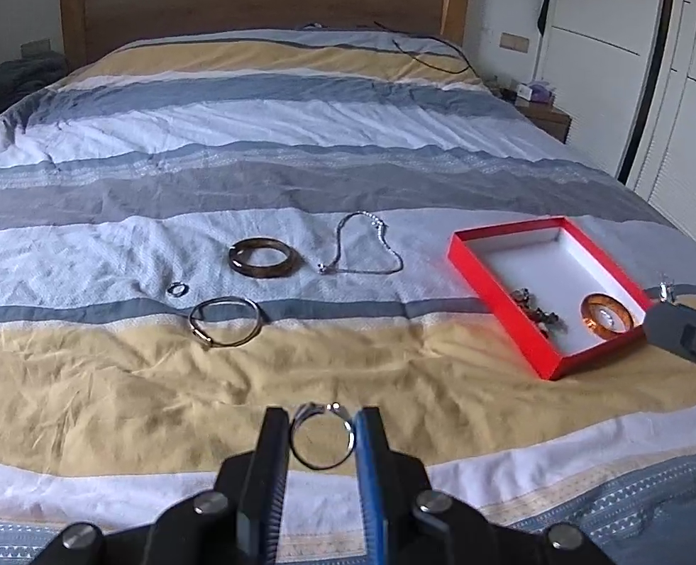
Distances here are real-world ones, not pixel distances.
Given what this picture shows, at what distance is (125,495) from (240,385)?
132 millimetres

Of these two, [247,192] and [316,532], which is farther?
[247,192]

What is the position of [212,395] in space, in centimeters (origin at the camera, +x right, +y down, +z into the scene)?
(-10.9, 9.0, 33.0)

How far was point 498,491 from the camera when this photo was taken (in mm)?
280

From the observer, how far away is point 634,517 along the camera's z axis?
0.845 ft

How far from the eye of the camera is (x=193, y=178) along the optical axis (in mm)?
633

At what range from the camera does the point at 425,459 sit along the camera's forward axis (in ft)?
1.03

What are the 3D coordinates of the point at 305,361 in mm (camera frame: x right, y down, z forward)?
(-37, 69, 371)

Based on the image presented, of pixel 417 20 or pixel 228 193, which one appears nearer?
pixel 228 193

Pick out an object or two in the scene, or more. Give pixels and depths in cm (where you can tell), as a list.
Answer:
- bed (117, 396): 31.2 cm
- small silver ring (323, 444)

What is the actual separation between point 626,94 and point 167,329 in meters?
1.86

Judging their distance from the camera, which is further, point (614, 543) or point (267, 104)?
point (267, 104)

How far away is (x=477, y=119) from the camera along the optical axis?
1.10 meters

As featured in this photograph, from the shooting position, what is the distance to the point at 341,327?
16.40 inches

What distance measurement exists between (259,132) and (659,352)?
0.77 m

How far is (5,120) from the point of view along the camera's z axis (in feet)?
2.86

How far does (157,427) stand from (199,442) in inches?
1.47

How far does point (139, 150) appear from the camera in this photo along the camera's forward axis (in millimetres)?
729
